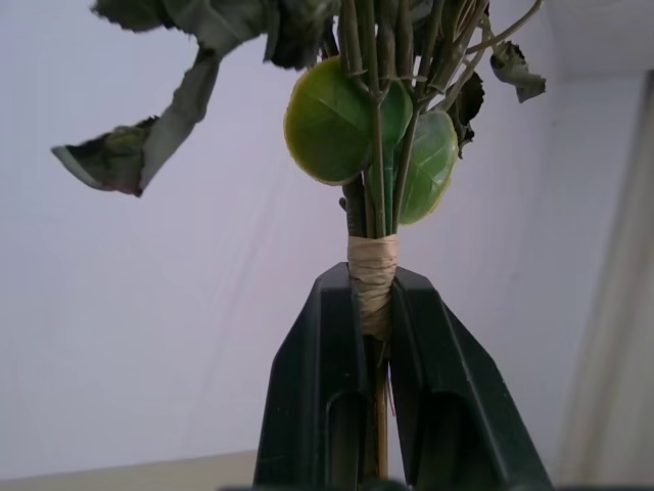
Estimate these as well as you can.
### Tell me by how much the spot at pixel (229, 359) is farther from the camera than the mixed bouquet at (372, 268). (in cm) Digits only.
57.1

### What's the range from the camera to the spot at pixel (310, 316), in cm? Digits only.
7.5

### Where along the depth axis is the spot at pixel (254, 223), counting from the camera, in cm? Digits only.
64.4

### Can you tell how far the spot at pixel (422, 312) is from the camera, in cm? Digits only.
7.6

